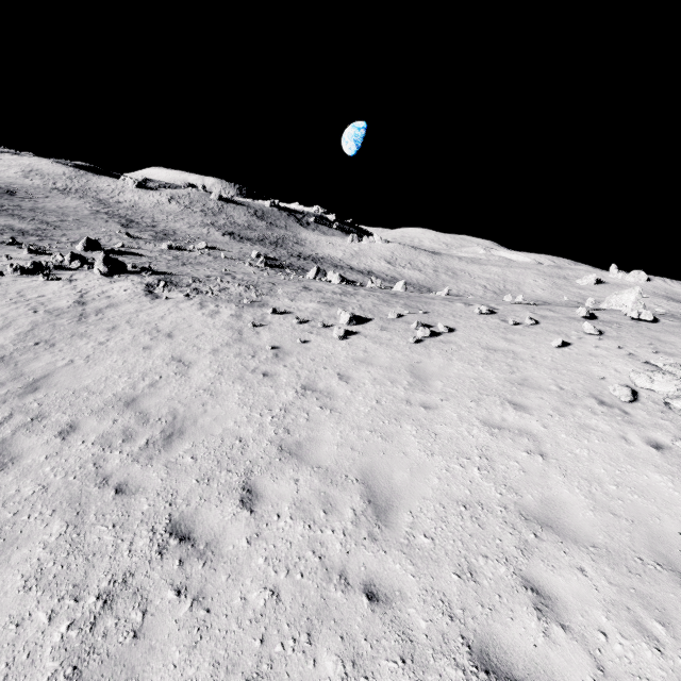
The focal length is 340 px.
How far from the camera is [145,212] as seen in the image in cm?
7369

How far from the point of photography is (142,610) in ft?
12.8

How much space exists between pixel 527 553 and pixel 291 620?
324 cm

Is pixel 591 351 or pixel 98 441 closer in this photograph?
pixel 98 441

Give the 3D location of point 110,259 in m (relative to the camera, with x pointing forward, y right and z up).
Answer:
(20.72, -14.02, 4.95)

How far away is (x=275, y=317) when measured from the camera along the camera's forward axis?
13.8 metres

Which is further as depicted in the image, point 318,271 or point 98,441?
point 318,271

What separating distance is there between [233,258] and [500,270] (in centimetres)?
5908

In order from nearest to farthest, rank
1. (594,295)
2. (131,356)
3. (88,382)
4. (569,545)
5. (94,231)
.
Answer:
(569,545)
(88,382)
(131,356)
(94,231)
(594,295)

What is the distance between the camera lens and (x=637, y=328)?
1199 centimetres

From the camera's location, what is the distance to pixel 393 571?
14.5 feet

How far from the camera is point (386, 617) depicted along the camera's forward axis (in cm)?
394

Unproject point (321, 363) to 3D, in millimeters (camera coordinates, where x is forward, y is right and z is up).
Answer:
(9797, -536, -658)

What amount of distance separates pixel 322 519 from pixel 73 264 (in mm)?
24931

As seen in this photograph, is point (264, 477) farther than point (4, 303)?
No

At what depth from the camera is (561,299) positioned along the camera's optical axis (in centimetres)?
5888

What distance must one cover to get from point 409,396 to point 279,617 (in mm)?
5157

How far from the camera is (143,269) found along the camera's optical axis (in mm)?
21781

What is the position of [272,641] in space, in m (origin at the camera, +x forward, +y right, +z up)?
(3.71, -0.74, -3.27)

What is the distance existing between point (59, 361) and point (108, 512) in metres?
6.25

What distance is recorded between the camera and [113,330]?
11.5 m

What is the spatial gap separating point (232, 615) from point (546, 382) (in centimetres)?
827

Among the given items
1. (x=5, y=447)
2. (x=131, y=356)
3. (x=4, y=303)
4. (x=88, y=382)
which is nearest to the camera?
(x=5, y=447)
